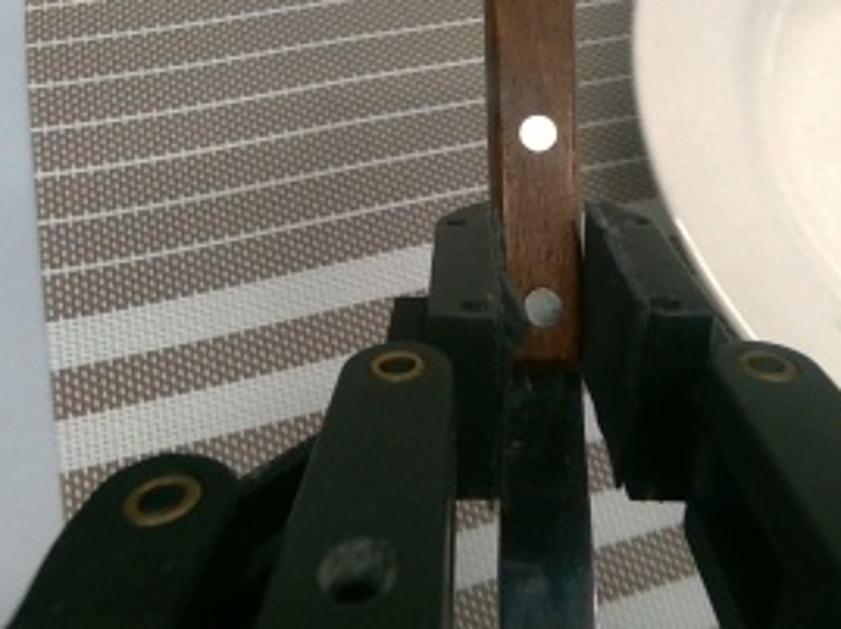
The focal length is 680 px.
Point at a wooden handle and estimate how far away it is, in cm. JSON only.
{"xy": [523, 51], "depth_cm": 9.7}
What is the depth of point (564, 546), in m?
0.086
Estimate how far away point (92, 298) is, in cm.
16.0
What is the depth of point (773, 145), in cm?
17.4
